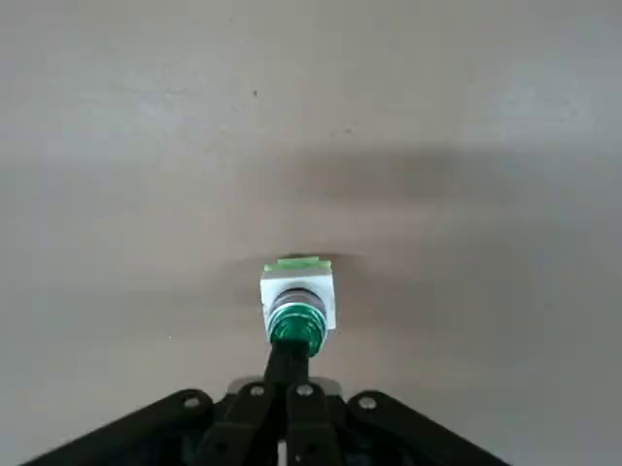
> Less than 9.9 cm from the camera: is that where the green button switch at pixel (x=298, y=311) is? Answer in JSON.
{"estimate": false}
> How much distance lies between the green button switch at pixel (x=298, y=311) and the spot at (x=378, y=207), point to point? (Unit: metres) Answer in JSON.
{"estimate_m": 0.085}
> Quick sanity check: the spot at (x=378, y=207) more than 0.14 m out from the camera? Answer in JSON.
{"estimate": true}
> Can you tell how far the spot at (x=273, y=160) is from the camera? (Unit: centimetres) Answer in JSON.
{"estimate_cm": 21.6}
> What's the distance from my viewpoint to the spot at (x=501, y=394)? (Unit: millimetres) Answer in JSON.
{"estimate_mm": 255}
